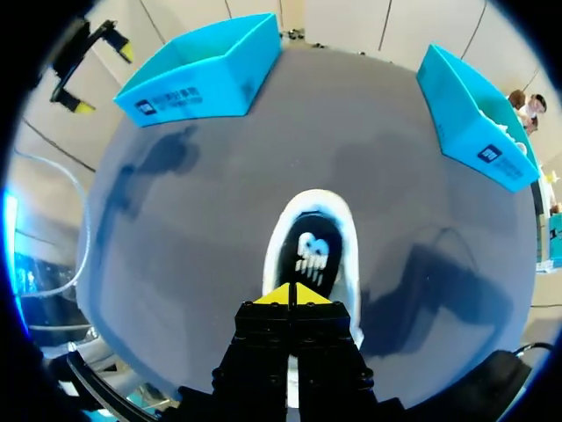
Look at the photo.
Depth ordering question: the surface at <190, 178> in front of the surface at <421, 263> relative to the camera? no
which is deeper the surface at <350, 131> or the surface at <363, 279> surface at <350, 131>
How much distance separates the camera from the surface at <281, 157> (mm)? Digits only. 287
